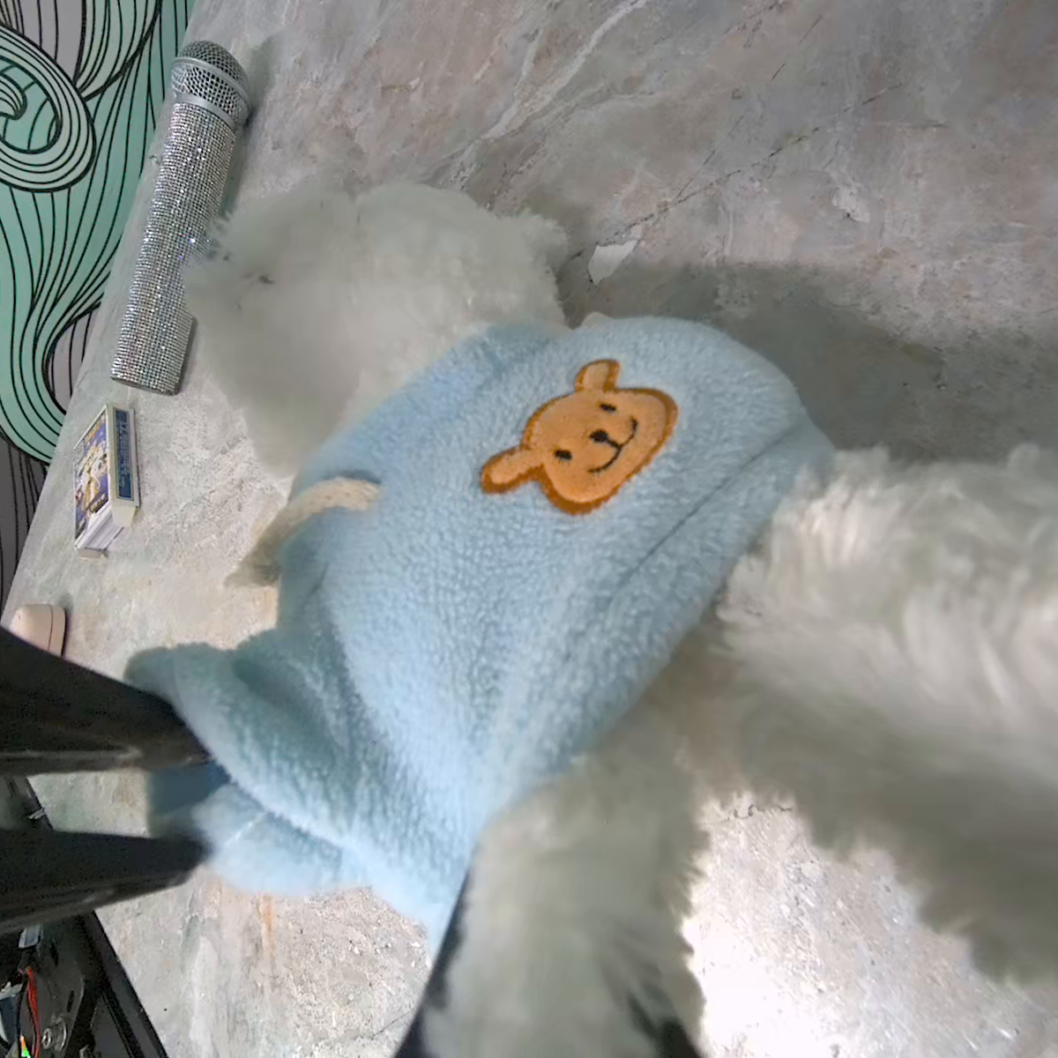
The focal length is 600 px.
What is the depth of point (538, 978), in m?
0.063
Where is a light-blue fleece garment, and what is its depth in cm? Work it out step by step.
Pixel: (484, 619)
Edges: (222, 873), (681, 322)
Apparent size = √((681 - 222)² + (873 - 322)²) = 717 px
Physical size ≈ 13.2 cm
Distance from the camera = focal length · physical size / apparent size = 600 · 13.2 / 717 = 11.0 cm
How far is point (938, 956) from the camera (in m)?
0.140
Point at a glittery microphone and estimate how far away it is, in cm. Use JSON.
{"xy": [208, 78], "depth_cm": 40.8}
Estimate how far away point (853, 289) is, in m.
0.178
